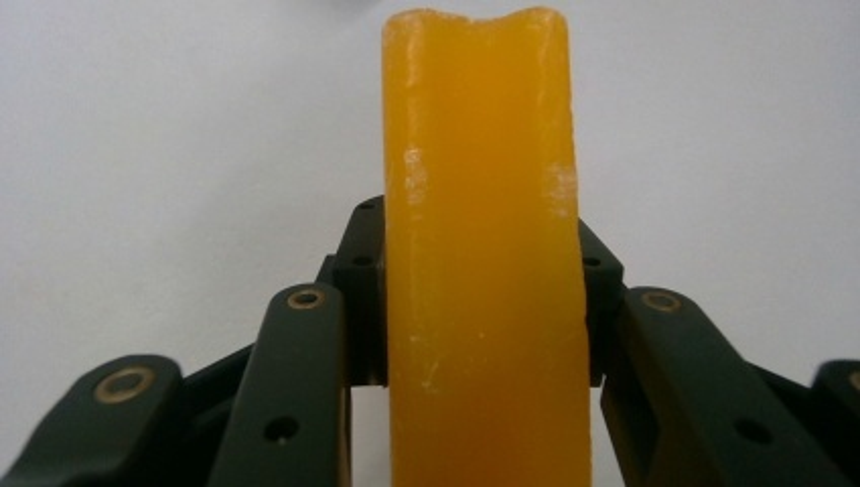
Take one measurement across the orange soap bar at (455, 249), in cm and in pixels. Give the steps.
Physical size ≈ 3.4 cm
Opposite edges: (385, 251), (578, 246)
Apparent size = √((578 - 385)² + (251 - 246)²) = 193 px
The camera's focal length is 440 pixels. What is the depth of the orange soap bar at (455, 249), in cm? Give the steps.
Depth = focal length × physical size / apparent size = 440 × 3.4 / 193 = 7.8 cm
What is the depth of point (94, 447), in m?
0.05
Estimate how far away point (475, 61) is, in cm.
8.1
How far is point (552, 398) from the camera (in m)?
0.07
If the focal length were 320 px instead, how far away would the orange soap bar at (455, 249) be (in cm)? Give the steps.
Depth = focal length × physical size / apparent size = 320 × 3.4 / 193 = 5.6 cm
